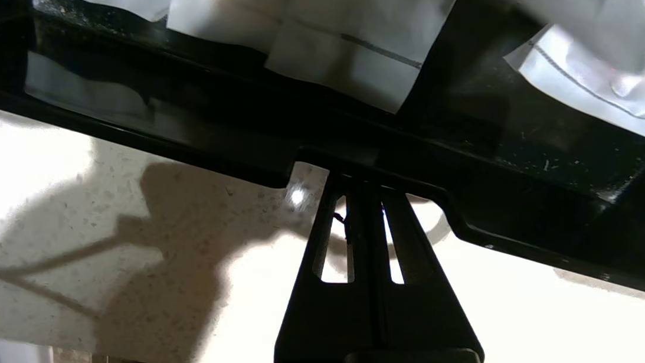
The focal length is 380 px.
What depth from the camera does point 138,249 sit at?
0.574 ft

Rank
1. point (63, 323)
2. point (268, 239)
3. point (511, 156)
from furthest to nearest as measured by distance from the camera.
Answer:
point (63, 323), point (268, 239), point (511, 156)

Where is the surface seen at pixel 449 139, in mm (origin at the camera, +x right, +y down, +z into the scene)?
(47, -16, 141)

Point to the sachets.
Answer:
(339, 43)

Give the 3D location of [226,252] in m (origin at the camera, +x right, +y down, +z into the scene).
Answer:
(-0.044, 0.033, 0.176)

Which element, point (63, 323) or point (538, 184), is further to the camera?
point (63, 323)

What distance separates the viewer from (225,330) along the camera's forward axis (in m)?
0.206

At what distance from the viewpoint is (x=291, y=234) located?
0.170m

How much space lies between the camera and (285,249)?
0.572 feet

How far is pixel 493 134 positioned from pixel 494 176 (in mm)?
16

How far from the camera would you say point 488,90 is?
13.1 cm

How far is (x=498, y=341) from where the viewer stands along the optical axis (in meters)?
0.212

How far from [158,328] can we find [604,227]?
0.212 m

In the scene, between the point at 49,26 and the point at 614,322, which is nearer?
the point at 49,26

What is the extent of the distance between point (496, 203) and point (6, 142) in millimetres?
181

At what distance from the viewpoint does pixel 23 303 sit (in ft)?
0.636

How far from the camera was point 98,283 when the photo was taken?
0.186m

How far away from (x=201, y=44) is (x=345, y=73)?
0.048 m
